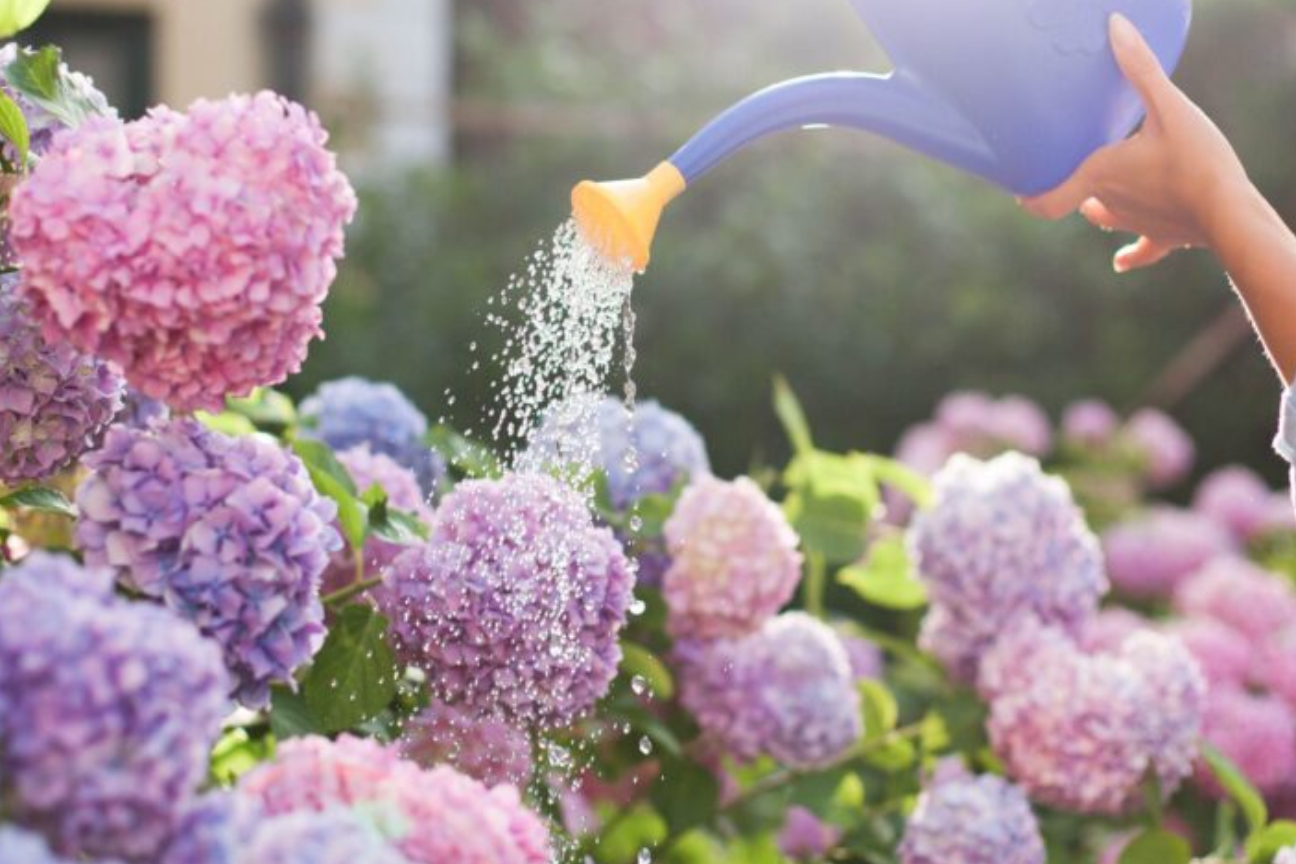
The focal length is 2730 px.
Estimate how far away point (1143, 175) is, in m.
1.582
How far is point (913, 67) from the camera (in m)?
1.619
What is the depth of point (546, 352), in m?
1.594
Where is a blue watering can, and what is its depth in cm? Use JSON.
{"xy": [963, 24], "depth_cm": 158.8}
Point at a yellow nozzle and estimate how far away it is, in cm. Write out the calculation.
Position in the image: (625, 210)
Edge pixels: (583, 236), (684, 177)
Apparent span = √((684 − 583)² + (236 − 177)²) = 117 px
Real span ≈ 6.5 cm
Depth = focal length × real span ÷ apparent span = 2730 × 6.5 ÷ 117 = 151.7 cm
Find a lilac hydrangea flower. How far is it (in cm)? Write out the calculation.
Position in the image: (188, 244)
Edge pixels: (26, 273), (351, 214)
Apparent span = √((351 − 26)² + (273 − 214)²) = 330 px
Real span ≈ 16.2 cm
Depth = focal length × real span ÷ apparent span = 2730 × 16.2 ÷ 330 = 134.0 cm
